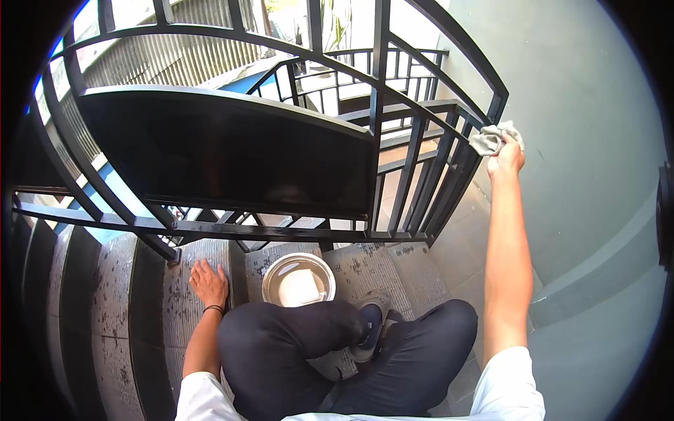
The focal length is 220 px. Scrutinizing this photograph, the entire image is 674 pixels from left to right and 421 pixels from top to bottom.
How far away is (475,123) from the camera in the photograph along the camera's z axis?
59.8 centimetres

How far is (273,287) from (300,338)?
0.38 metres

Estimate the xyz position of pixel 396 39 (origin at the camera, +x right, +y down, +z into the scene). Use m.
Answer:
(0.095, -0.316, 0.281)

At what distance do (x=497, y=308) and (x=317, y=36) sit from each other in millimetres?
523

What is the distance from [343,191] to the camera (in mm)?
615

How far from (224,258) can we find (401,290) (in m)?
0.70

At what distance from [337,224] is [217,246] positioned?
858 millimetres

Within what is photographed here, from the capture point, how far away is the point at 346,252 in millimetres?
976

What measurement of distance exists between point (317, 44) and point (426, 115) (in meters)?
0.30

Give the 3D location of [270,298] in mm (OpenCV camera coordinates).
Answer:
(-232, 264, 631)

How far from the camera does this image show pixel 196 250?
0.62 metres

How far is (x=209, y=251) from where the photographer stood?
0.61 meters

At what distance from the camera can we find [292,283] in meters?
0.69

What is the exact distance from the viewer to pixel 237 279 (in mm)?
629

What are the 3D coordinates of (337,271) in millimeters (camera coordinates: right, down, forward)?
(-24, 242, 931)

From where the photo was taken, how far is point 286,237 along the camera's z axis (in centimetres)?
79.5

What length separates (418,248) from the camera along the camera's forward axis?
116.0 centimetres
